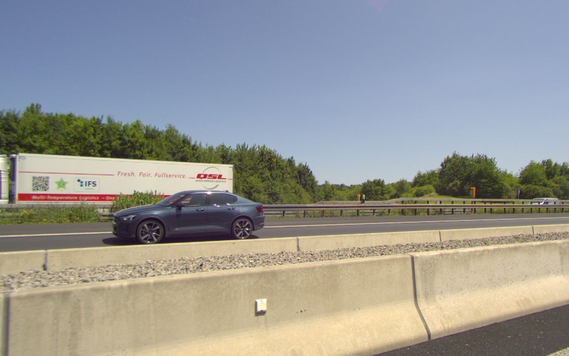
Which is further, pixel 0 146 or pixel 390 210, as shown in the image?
pixel 0 146

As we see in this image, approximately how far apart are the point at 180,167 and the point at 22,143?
29.5m

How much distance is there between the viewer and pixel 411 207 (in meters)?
26.7

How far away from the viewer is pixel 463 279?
4.42 m

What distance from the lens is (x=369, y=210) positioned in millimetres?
26962

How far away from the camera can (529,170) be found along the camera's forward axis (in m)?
74.8

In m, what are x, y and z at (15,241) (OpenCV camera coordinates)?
(-7.16, 1.62, 10.13)

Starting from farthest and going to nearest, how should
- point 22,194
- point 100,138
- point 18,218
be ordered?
point 100,138
point 22,194
point 18,218

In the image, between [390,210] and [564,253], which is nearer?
[564,253]

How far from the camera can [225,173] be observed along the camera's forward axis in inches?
1126

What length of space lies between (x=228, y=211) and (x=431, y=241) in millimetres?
6326

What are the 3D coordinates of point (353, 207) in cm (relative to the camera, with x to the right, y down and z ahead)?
(481, 195, 2632)

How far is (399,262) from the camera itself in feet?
12.9

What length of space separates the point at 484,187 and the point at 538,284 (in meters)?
70.8

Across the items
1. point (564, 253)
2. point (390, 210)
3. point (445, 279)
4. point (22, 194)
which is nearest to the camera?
point (445, 279)

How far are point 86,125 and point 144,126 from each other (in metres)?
8.34

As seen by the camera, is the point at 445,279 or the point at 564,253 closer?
the point at 445,279

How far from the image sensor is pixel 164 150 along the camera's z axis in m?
55.0

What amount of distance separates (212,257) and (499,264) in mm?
3729

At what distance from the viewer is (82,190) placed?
23.9 m

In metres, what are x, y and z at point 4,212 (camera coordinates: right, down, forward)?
(-11.82, 1.42, 16.12)

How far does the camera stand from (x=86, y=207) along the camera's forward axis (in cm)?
1765

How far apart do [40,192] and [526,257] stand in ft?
82.8
